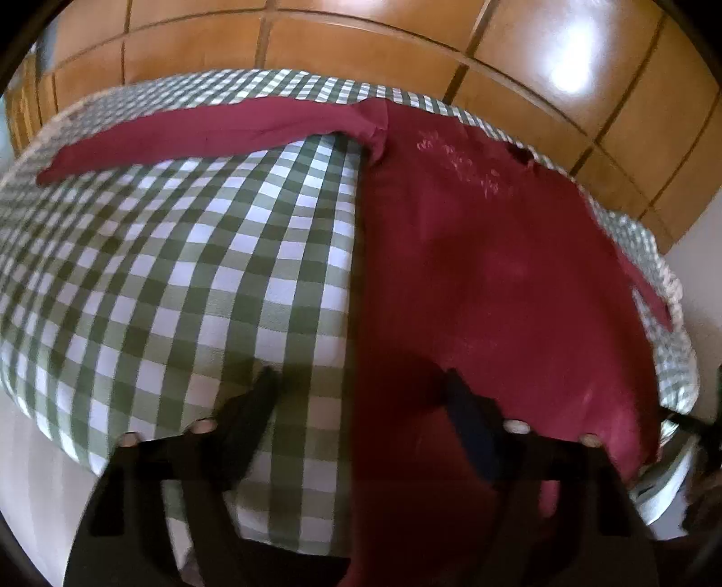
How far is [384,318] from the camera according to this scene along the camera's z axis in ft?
0.469

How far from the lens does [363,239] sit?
0.184 meters

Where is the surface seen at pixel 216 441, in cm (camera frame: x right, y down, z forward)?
(-4.0, 3.8, 6.3)

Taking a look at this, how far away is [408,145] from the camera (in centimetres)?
25.7

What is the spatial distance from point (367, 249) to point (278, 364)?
0.297 ft

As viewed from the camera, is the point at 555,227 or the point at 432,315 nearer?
the point at 432,315

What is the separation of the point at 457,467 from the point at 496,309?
10.0cm

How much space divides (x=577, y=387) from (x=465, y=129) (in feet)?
1.177

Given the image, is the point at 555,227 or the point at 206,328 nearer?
the point at 206,328

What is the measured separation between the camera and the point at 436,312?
0.151 meters

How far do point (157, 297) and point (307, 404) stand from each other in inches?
3.87

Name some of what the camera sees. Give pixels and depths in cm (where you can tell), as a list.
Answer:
- bed (189,270): 13.4 cm
- chest (487,270): 18.0 cm
- glossy brown wooden panelled wall (361,41)

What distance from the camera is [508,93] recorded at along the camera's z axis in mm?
357

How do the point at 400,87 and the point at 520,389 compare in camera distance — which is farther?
the point at 400,87

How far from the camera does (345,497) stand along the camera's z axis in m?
0.102

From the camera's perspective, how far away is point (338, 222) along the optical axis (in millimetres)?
187

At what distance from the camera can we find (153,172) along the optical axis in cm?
16.9

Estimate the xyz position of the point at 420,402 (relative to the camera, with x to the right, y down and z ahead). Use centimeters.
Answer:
(2.8, 4.6, 12.3)
